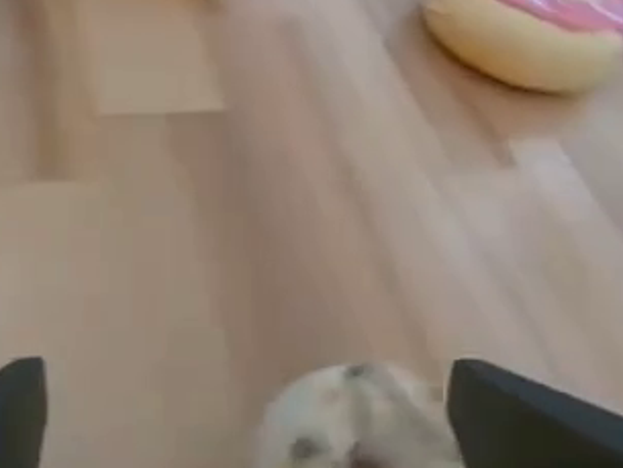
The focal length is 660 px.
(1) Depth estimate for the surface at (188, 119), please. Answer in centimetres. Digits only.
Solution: 20.8
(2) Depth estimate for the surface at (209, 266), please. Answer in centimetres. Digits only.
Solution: 17.5
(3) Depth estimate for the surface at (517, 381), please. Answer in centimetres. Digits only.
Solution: 10.2
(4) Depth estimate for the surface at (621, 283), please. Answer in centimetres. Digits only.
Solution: 22.2
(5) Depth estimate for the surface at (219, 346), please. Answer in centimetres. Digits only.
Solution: 16.1
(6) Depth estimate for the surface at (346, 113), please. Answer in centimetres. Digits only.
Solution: 23.4
